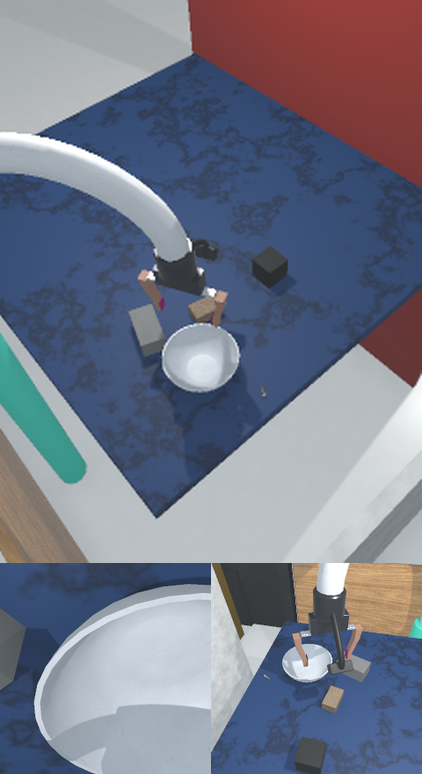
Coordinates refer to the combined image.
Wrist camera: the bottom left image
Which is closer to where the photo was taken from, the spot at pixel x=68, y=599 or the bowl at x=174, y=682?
The spot at pixel x=68, y=599
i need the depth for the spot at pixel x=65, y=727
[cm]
20.7 centimetres
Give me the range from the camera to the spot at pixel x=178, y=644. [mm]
207 millimetres
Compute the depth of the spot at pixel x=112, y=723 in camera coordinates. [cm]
23.4 centimetres
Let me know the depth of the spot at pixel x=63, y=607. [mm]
191 millimetres
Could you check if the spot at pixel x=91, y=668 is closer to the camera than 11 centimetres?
No
